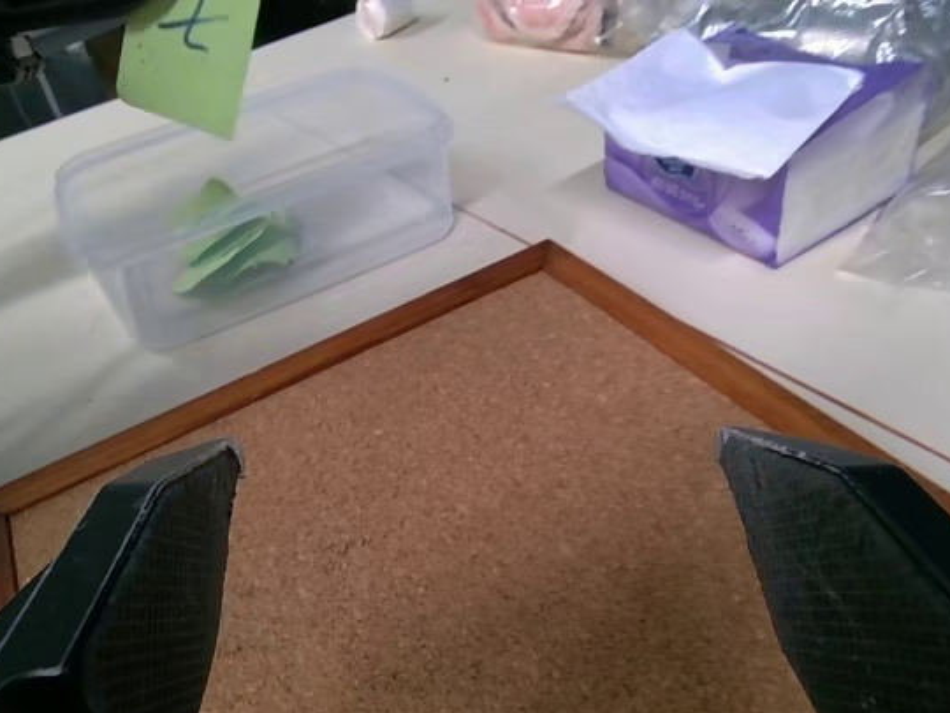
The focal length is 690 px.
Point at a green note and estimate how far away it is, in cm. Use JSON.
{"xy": [185, 53], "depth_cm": 24.4}
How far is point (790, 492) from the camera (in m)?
0.08
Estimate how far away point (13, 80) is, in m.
0.24
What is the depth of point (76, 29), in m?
0.24
